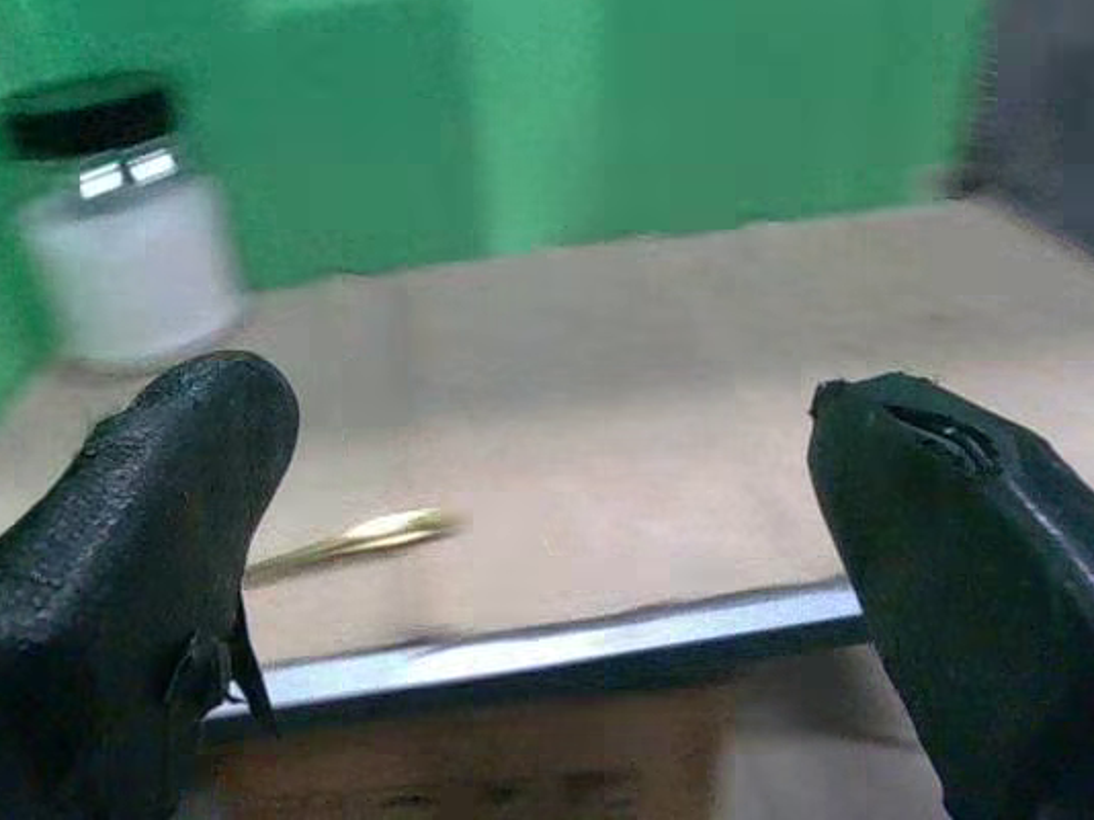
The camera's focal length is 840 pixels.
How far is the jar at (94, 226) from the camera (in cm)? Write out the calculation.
Real size: about 10.6 cm
Opposite edges: (26, 244), (218, 196)
Apparent size = sqrt((218 - 26)^2 + (244 - 196)^2) = 198 px
Depth = focal length * real size / apparent size = 840 * 10.6 / 198 = 45.0 cm
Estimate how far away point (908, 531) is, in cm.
8.0
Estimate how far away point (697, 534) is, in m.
0.324
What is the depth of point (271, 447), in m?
0.099
